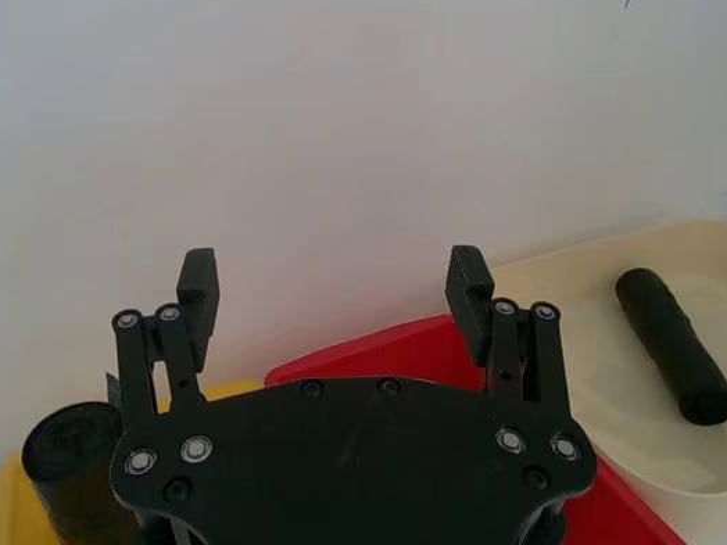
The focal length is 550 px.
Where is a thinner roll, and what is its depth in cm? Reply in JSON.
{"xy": [701, 391], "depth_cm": 47.2}
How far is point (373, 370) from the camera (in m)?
0.48
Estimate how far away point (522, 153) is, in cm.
51.8
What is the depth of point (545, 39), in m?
0.46
